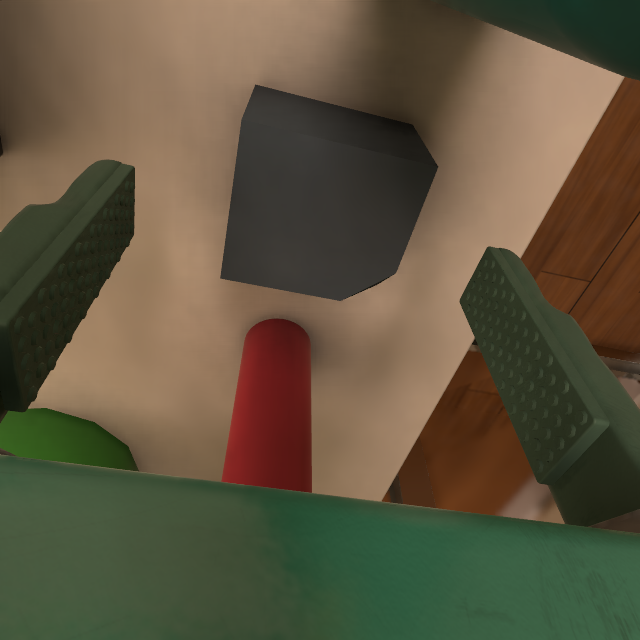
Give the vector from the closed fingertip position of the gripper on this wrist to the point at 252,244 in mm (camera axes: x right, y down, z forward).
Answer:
(-21, -1, 15)

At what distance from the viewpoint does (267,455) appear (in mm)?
169

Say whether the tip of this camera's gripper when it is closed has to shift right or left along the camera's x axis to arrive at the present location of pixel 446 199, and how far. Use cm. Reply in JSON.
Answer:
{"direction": "right", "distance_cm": 5.5}

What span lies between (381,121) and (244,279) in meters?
0.076

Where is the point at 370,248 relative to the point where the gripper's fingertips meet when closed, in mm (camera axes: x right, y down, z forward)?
(19, 0, 17)

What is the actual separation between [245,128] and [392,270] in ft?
0.221

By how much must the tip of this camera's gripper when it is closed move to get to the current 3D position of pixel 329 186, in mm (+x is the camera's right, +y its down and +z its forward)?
(5, -17, 3)

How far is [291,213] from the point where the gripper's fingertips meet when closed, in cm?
1.5

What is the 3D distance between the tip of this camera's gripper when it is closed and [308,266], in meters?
0.022

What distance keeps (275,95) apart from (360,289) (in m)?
0.074

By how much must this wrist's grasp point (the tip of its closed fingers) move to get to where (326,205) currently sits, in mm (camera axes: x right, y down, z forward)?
(4, -12, 7)

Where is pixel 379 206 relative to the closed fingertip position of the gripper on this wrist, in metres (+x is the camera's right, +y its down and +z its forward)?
(0.021, -0.012, 0.008)

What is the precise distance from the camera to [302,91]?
17.2 centimetres

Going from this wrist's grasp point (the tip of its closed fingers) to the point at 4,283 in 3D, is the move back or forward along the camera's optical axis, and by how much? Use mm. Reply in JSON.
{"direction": "back", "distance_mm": 65}

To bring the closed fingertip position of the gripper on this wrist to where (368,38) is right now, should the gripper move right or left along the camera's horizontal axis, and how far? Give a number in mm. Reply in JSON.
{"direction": "right", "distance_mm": 18}

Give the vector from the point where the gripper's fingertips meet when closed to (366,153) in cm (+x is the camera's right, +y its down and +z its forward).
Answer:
(1.6, -2.6, -0.3)

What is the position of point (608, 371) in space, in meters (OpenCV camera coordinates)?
(0.064, 0.011, 0.106)

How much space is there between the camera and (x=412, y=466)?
33.31 inches

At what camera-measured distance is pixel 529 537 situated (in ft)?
0.170

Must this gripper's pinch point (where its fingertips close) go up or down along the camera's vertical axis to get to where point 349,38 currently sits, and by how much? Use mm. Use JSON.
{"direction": "up", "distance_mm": 72}
